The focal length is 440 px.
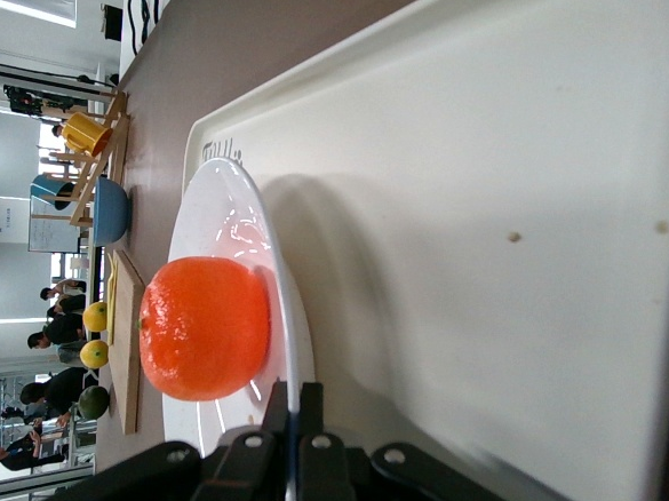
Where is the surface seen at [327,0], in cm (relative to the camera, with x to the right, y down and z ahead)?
(-0.3, -11.6, 20.4)

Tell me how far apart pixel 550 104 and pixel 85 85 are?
132.8cm

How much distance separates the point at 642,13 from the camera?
88 millimetres

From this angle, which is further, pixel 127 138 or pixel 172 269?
pixel 127 138

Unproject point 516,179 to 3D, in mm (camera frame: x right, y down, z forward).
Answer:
(46, -18, 111)

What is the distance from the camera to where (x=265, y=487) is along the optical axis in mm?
103

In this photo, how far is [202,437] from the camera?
27.4cm

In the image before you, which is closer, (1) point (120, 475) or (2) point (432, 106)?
(1) point (120, 475)

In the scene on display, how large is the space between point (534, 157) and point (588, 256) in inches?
1.09

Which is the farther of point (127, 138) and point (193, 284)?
point (127, 138)

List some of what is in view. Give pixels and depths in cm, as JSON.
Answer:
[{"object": "orange", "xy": [204, 328], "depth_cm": 18.9}]

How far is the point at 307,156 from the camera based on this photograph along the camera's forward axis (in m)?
0.21

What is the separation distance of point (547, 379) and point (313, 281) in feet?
0.38

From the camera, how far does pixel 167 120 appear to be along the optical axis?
516 mm

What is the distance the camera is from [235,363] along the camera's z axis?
19.4 centimetres

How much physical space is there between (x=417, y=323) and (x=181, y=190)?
366mm

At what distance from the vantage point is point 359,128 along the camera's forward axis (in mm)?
173

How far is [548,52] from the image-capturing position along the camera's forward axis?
10.5 centimetres
